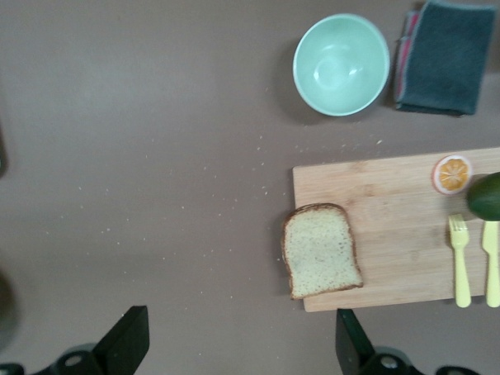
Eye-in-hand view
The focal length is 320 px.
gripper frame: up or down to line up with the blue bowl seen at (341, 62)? up
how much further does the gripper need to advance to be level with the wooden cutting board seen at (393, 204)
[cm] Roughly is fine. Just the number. 32
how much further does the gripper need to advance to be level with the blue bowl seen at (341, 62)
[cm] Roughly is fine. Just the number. 30
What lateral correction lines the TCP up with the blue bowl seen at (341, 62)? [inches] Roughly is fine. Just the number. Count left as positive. -5
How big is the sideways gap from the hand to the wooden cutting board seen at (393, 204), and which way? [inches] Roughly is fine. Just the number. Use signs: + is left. -8
